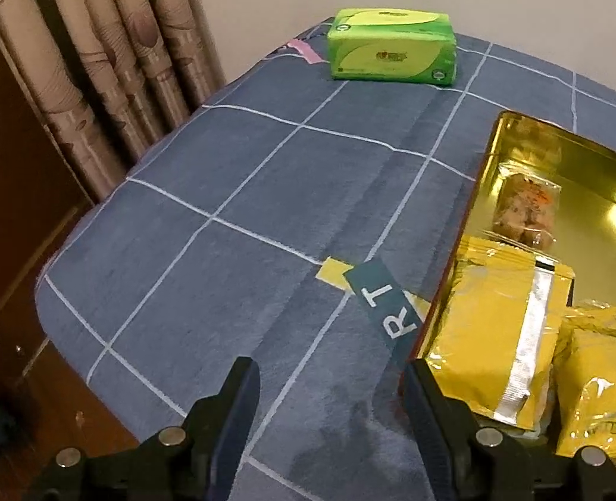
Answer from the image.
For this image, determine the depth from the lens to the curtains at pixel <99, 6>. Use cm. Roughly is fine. ~49 cm
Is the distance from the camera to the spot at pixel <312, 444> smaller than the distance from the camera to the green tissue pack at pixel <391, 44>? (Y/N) Y
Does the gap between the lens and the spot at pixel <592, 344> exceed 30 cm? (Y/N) N
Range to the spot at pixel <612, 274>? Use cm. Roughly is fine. ~20 cm
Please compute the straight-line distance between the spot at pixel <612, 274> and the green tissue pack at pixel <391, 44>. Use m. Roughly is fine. ~0.29 m
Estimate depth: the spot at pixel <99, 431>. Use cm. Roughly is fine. ~69 cm
